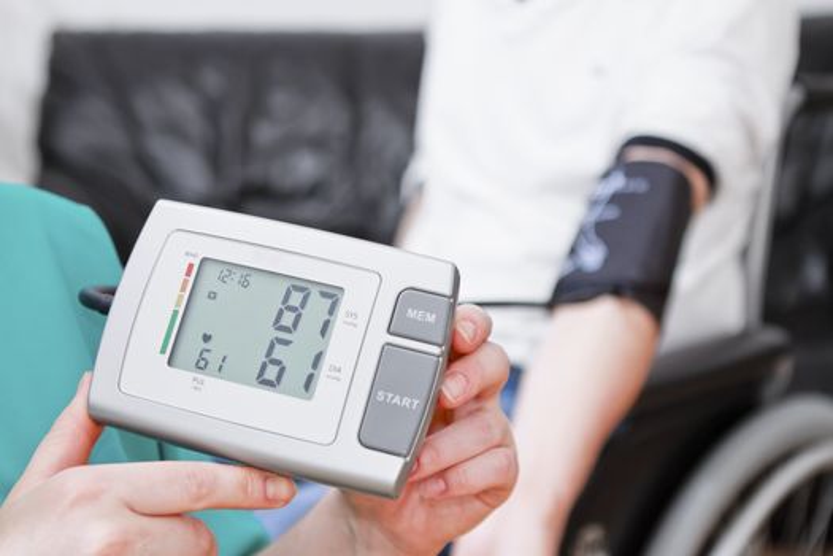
How much distance lies between the blood pressure monitor at (276, 347) and the gray plastic monitor casing at (261, 442), point to point (cm)?
4.3
Distance between pixel (21, 305) and the digital display screen at (256, 328) please
Answer in cm.
12.8
depth from camera for the digital display screen at (256, 328)
Answer in cm.
62.3
Distance between pixel (18, 366) and pixel (559, 421) please
Answer in cm.
32.4
Give me the range from the camera to the blood pressure monitor at (276, 347). Answer in cm.
61.7
